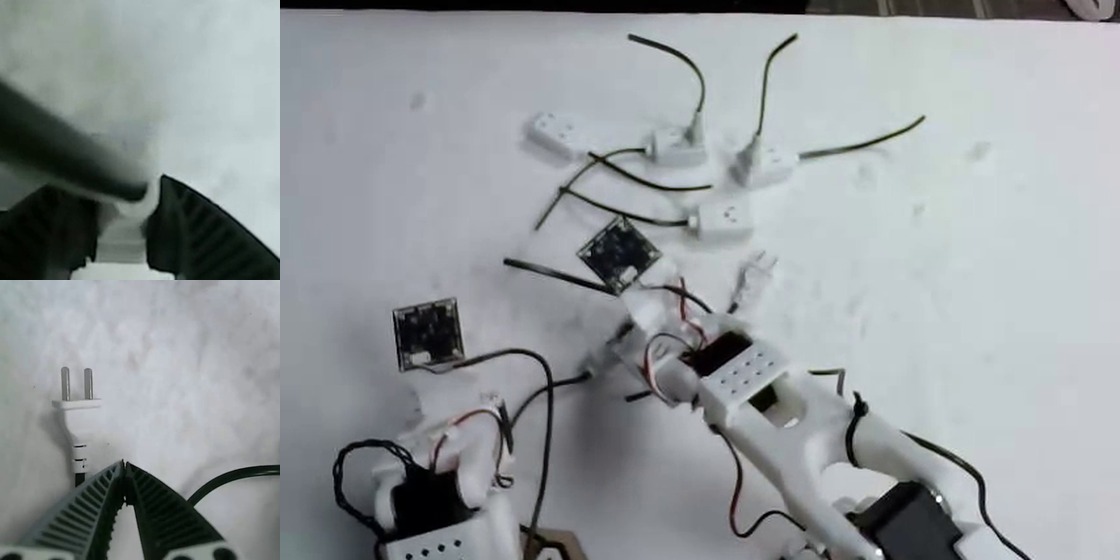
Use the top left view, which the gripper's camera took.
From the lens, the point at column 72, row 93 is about 14.1 cm away.
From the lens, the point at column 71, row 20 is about 14.2 cm away.
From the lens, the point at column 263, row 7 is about 14.4 cm away.
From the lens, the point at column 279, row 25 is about 14.4 cm away.
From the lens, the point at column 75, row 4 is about 14.2 cm away.
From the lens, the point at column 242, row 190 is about 14.3 cm away.
